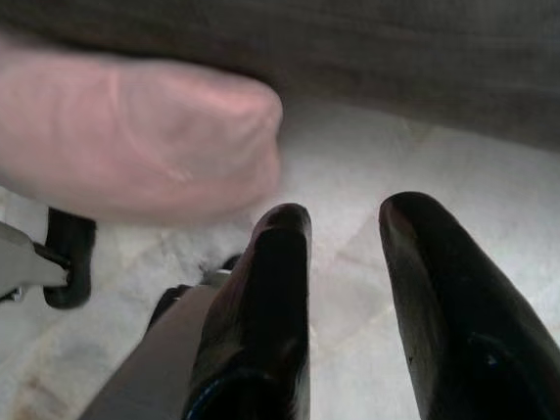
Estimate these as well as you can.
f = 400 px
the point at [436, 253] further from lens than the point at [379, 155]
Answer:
No.
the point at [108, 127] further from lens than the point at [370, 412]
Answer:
No.
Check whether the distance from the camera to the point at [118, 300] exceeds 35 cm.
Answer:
Yes.
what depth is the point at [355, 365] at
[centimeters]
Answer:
62.8 cm.
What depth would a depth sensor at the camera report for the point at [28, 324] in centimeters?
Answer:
64.2 cm.
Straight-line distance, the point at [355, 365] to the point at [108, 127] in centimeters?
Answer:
51.5 cm.
